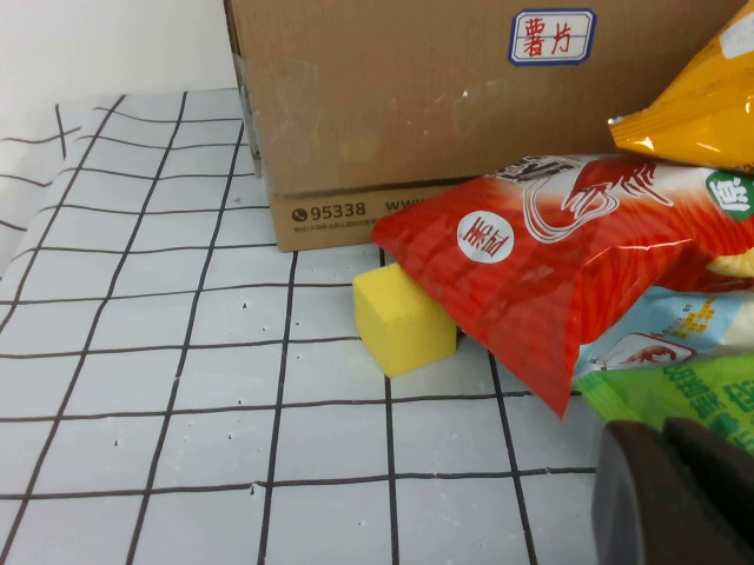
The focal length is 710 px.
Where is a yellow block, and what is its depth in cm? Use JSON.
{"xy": [403, 319], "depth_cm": 28.7}
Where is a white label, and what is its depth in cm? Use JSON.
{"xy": [553, 35], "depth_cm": 31.8}
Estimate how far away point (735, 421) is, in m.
0.21
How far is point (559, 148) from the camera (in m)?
0.36
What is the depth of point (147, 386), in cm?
31.1
